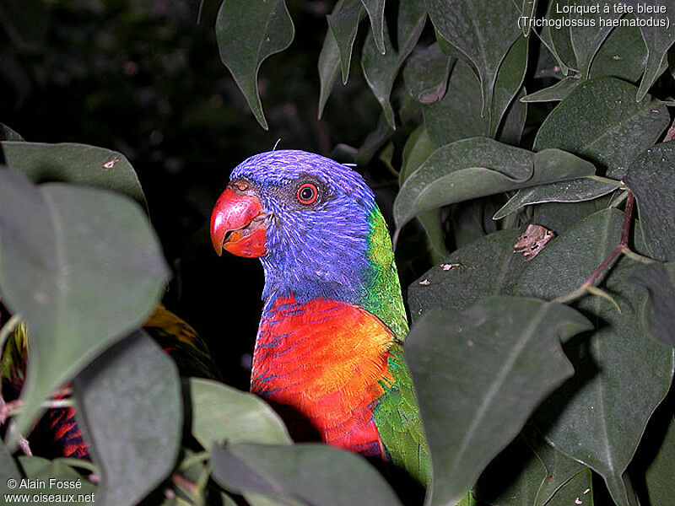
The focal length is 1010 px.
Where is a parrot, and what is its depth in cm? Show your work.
Pixel: (326, 306)
Opposite edges: (271, 152), (390, 476)
Span in the image = √((390 - 271)² + (476 - 152)²) = 345 px
Actual span ≈ 10.6 cm
Depth = focal length · actual span / span in the image = 1010 · 10.6 / 345 = 31.0 cm
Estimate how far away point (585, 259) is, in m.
0.238
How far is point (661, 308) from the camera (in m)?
0.206
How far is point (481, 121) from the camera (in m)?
0.291
